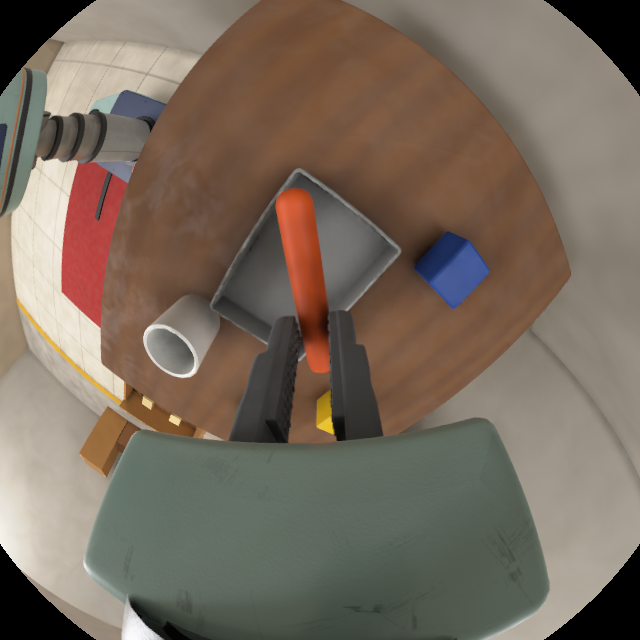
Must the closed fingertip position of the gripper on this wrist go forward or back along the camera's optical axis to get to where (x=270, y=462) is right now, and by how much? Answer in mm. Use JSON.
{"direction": "back", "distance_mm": 98}

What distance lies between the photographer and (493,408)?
3.036ft

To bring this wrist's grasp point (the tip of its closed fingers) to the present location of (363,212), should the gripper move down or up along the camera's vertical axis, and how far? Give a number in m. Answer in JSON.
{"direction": "up", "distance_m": 0.082}

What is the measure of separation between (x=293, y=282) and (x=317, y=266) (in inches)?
0.52

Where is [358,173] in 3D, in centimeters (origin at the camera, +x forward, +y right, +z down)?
(16.3, 3.1, -11.8)

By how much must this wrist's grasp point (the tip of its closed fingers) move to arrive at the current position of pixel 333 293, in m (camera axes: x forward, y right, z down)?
(0.081, 0.015, -0.017)

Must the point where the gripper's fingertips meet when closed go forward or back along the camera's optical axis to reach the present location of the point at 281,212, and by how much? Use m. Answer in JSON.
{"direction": "back", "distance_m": 0.047}

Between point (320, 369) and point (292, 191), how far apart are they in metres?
0.091

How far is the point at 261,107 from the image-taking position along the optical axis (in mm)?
132

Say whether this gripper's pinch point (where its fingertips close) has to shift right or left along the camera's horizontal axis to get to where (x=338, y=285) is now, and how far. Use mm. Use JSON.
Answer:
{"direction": "right", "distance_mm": 20}

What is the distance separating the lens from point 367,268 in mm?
201

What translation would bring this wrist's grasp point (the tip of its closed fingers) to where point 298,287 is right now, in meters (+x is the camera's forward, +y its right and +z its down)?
(-0.030, -0.007, -0.007)

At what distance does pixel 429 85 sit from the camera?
113mm

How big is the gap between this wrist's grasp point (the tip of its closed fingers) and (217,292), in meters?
0.100

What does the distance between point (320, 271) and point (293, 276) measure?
0.012 m

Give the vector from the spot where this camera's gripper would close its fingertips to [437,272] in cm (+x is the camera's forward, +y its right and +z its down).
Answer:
(3.2, 9.5, -3.0)

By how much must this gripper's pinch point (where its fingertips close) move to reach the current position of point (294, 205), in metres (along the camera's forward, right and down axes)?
(-0.050, -0.007, -0.038)

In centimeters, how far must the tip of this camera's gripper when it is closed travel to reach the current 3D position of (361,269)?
8.8

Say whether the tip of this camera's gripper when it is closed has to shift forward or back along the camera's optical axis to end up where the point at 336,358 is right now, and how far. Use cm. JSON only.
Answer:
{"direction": "back", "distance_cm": 5.2}

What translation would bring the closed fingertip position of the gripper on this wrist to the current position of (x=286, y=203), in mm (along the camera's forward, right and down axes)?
(-50, -11, -39)
